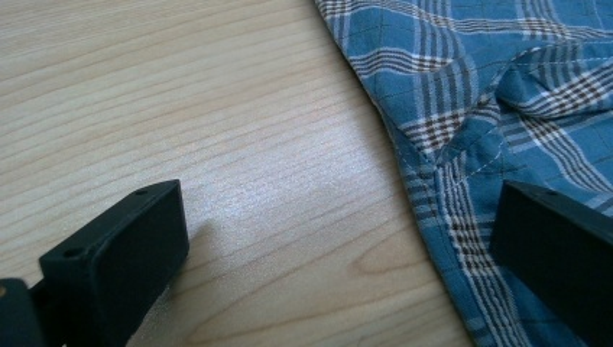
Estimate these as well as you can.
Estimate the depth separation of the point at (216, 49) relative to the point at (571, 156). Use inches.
1.1 in.

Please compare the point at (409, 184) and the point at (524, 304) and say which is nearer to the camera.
The point at (524, 304).

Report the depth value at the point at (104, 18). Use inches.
5.6 in.

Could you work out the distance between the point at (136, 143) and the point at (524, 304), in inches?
5.1 in.

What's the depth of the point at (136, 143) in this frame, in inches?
4.4 in.

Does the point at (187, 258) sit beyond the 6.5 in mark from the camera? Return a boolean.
False

